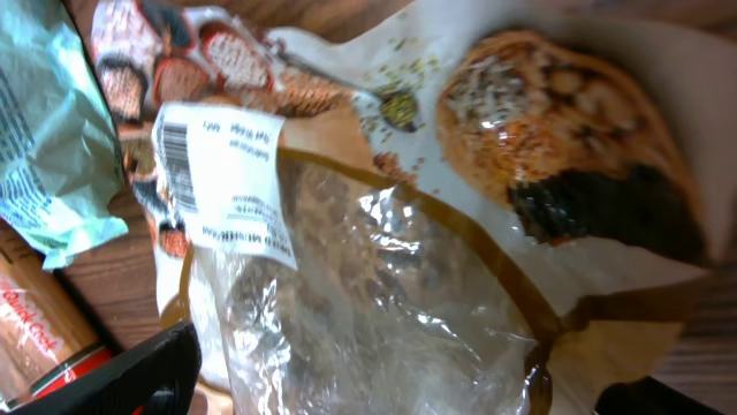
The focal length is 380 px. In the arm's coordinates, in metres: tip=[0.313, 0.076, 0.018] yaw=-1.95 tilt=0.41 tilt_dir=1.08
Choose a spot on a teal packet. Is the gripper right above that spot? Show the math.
Teal packet: pixel (60, 150)
Going straight down, the gripper lands at: (375, 324)
Offset right in the image ≈ -0.125 m
Offset up in the image ≈ 0.036 m
Image right, in the arm's axes = (cos(yaw), sin(yaw)) = (cos(-1.95), sin(-1.95)) = (-0.370, -0.929)
Image up, in the arm's axes = (-sin(yaw), cos(yaw)) = (0.929, -0.370)
Move = offset right · image right + offset up · image up = -0.125 · (-0.370, -0.929) + 0.036 · (0.929, -0.370) = (0.080, 0.103) m
New position = tip + move = (0.313, 0.076) + (0.080, 0.103) = (0.393, 0.179) m
Distance to move = √(0.080² + 0.103²) = 0.130 m
Lined up (within 0.02 m)? 0.130 ≥ 0.02, so no
